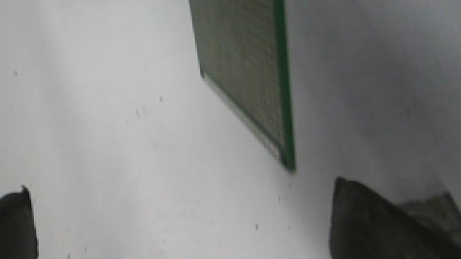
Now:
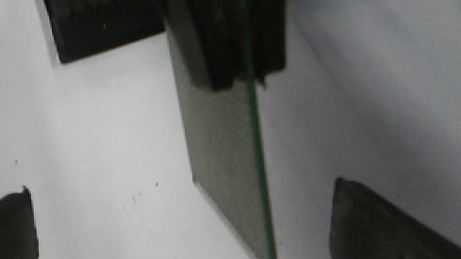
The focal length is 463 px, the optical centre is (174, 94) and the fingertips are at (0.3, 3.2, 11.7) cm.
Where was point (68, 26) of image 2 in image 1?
out of view
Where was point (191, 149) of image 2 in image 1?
[199, 34]
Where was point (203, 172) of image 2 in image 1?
[212, 60]
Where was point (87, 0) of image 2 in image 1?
out of view
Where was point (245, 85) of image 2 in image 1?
out of view
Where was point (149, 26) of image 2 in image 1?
out of view
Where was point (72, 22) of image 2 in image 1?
out of view
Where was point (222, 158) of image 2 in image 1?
[235, 35]
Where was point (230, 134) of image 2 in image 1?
[246, 1]
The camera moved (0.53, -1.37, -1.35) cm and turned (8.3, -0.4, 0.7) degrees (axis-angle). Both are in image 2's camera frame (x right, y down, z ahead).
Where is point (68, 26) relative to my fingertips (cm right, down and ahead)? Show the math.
In image 1: out of view, so can't triangulate
Depth by eye: about 33.3 cm
Right of the camera = (x - centre x) * depth / focal length = (68 - 174) * 33.3 / 463 = -7.6 cm
Down from the camera = (y - centre y) * depth / focal length = (26 - 94) * 33.3 / 463 = -4.9 cm
Offset = (right, down, depth) - fingertips = (-7.6, -4.9, 33.3) - (0.3, 3.2, 11.7) = (-7.9, -8.1, 21.6) cm
Would closing now pinch that exact spot? no
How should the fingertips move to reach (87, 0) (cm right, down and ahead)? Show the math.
In image 1: out of view, so can't triangulate
Depth by eye: about 33.6 cm
Right of the camera = (x - centre x) * depth / focal length = (87 - 174) * 33.6 / 463 = -6.3 cm
Down from the camera = (y - centre y) * depth / focal length = (0 - 94) * 33.6 / 463 = -6.8 cm
Offset = (right, down, depth) - fingertips = (-6.3, -6.8, 33.6) - (0.3, 3.2, 11.7) = (-6.6, -10.0, 21.9) cm
Would closing now pinch that exact spot? no
